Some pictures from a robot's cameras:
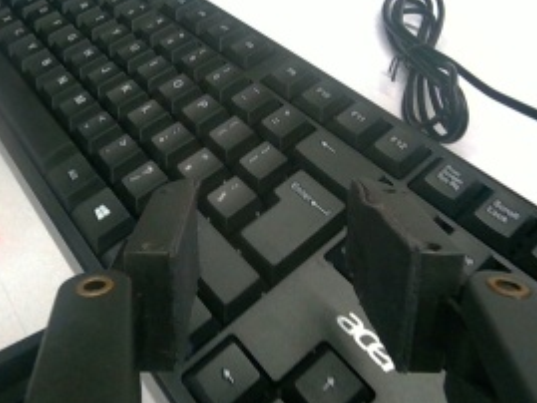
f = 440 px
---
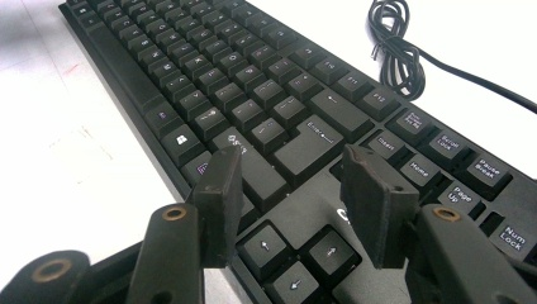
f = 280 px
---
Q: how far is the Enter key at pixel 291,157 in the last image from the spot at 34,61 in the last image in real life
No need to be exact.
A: 0.24 m.
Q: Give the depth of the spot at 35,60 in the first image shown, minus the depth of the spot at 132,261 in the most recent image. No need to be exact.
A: 0.14 m.
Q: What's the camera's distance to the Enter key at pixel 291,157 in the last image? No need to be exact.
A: 0.13 m.
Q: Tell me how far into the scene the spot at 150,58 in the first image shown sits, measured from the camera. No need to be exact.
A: 0.20 m.
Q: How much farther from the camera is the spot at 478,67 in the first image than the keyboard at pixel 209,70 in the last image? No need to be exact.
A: 0.05 m.
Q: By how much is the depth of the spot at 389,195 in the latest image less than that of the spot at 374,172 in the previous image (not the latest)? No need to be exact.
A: 0.09 m.
